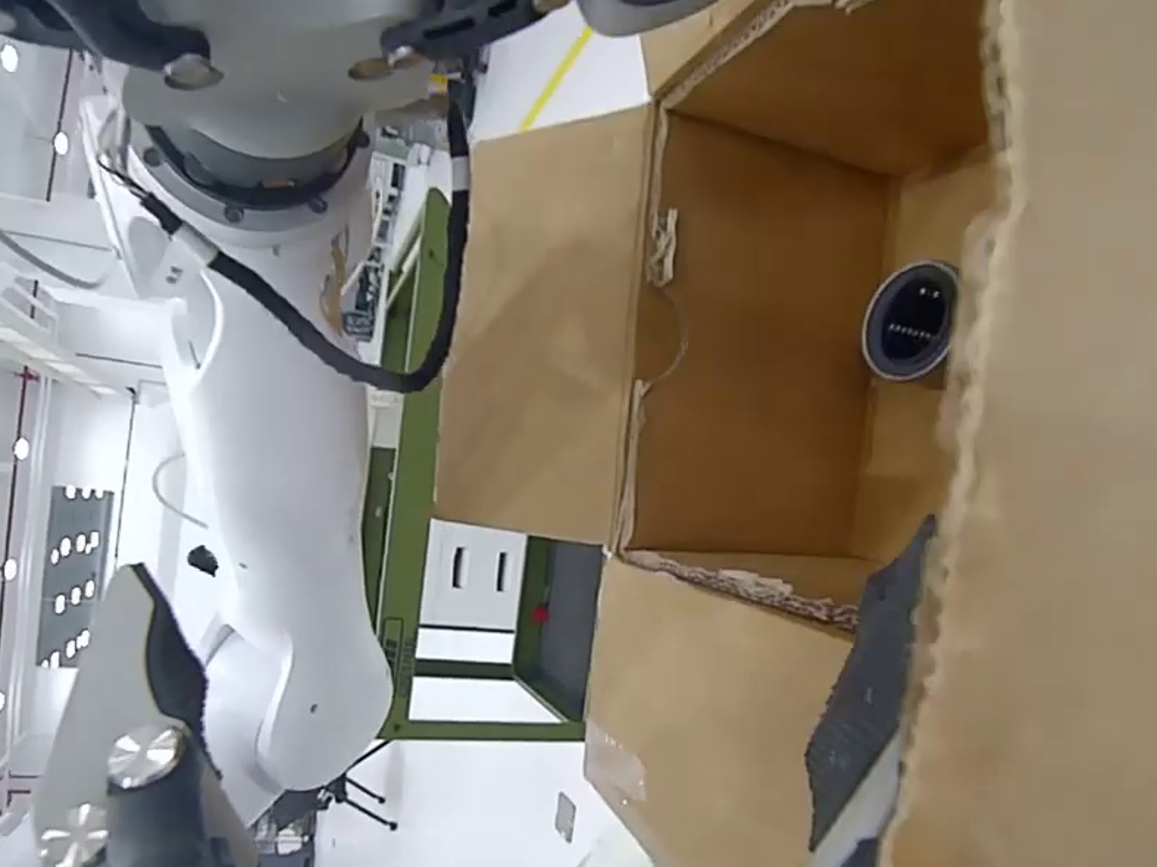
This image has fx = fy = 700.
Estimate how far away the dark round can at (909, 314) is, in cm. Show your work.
Physical size ≈ 5.0 cm
Edges: (898, 381), (918, 263)
Apparent size = √((918 - 898)² + (381 - 263)²) = 120 px
Distance = focal length × physical size / apparent size = 700 × 5.0 / 120 = 29.2 cm
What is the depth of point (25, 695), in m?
5.993
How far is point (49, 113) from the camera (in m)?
5.455
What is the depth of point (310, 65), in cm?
13.8
